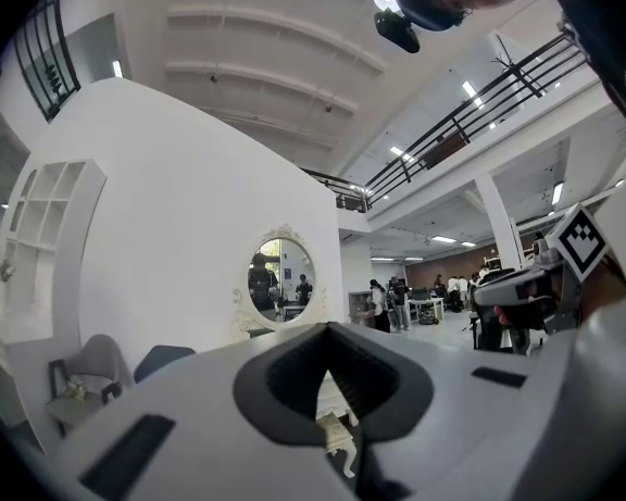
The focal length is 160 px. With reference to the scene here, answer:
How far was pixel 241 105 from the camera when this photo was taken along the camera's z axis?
337.2cm

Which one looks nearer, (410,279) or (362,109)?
(362,109)

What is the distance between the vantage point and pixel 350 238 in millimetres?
4294

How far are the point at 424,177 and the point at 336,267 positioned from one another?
2.275 m

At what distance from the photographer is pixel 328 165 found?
5284mm

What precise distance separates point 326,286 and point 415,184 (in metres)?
2.416

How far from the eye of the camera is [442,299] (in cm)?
442.2

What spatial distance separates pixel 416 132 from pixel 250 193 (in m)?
5.688

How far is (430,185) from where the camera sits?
209.2cm

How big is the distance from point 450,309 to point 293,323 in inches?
260.39

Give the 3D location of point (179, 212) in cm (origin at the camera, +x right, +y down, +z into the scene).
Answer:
(-86.6, -23.8, 89.5)

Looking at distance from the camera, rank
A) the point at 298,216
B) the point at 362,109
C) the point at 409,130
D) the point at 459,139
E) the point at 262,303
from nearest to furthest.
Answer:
the point at 262,303 < the point at 298,216 < the point at 459,139 < the point at 362,109 < the point at 409,130

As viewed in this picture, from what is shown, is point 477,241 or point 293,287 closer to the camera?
point 293,287

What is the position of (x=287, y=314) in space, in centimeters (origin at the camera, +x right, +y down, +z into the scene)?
(-16.8, 41.5, 102.3)

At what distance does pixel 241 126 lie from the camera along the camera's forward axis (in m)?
3.903

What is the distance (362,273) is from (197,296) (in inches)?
163.24

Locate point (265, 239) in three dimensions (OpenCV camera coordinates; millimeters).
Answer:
(-315, -71, 1071)

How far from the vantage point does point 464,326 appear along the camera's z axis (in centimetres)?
303.9

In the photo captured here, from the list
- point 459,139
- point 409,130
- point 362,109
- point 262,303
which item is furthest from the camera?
point 409,130

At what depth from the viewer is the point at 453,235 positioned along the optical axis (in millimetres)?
4116

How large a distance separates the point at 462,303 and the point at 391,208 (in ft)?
16.339

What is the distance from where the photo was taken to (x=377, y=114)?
311.1cm

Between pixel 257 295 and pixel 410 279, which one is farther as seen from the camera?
pixel 410 279
